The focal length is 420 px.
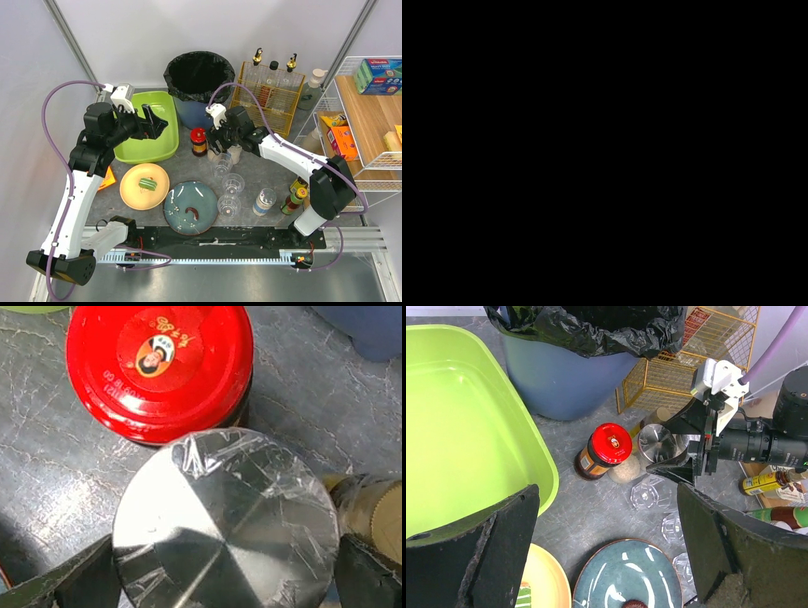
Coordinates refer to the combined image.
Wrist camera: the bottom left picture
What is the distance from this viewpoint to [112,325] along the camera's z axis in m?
0.152

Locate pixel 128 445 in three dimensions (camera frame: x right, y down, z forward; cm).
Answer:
(-4.8, -0.7, 28.7)

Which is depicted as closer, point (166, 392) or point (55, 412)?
point (166, 392)

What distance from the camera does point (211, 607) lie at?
0.121 m

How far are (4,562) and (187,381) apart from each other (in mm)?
213

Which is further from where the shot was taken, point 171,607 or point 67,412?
point 67,412

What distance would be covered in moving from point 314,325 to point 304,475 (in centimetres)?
18.7

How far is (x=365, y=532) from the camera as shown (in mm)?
126

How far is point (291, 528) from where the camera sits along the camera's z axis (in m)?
0.122

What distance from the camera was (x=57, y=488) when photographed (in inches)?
11.39

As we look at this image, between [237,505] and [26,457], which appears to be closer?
[237,505]

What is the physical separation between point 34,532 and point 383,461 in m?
0.238

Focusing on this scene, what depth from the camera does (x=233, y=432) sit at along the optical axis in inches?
5.05

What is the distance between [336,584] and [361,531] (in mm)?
24

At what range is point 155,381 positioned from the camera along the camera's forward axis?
0.149m

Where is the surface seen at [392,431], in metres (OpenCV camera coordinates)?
(0.127, -0.017, 0.270)

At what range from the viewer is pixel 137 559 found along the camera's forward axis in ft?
0.414
